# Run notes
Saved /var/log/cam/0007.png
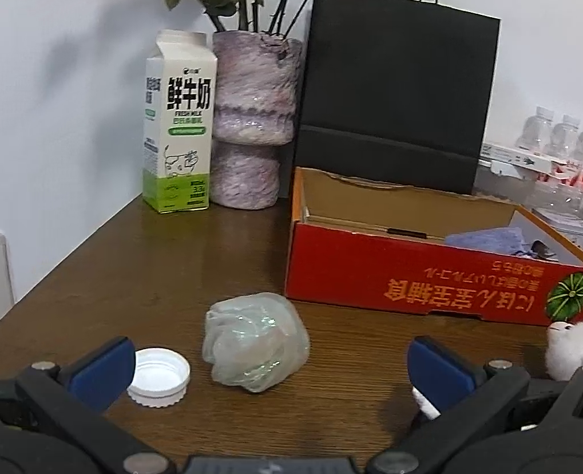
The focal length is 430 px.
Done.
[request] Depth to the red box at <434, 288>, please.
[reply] around 35.7 cm
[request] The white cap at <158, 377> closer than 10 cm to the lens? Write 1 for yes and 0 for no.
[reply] 0
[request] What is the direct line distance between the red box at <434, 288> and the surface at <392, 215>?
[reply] around 22.1 cm
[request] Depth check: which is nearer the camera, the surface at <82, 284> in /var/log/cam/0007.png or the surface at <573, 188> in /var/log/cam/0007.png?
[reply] the surface at <82, 284> in /var/log/cam/0007.png
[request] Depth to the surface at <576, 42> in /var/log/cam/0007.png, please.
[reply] around 57.3 cm
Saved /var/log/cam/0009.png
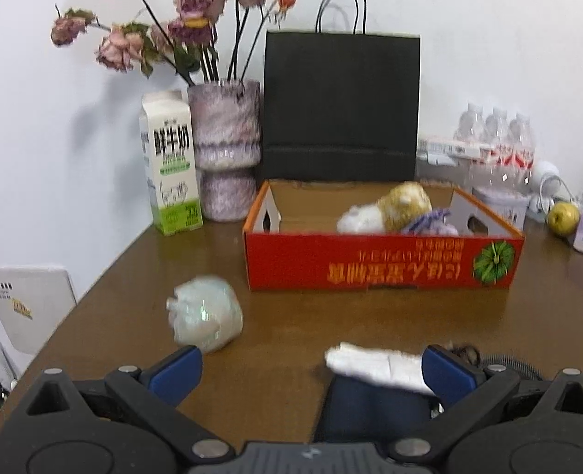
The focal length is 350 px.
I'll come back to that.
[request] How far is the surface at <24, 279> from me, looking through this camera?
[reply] around 77.4 cm
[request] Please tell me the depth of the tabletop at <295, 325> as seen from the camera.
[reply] around 32.0 cm
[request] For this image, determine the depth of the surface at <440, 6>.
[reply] around 52.5 cm
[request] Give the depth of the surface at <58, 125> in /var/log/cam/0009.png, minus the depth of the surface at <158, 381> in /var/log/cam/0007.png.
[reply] 40.7 cm
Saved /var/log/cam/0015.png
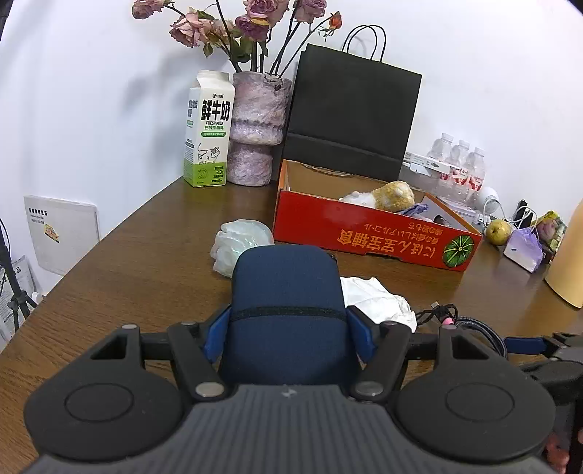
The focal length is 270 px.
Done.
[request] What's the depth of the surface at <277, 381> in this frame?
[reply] around 10.1 cm
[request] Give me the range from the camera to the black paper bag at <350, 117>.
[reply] around 49.5 cm
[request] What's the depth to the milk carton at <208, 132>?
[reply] around 46.0 cm
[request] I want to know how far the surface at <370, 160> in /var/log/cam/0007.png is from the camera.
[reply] around 55.2 cm
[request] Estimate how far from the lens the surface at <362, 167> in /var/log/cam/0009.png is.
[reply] around 54.8 cm
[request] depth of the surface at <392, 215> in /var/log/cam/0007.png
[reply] around 56.5 cm
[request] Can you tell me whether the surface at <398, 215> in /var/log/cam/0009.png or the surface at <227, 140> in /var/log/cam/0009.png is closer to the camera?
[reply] the surface at <398, 215> in /var/log/cam/0009.png
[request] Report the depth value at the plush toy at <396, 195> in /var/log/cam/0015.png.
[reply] around 41.3 cm
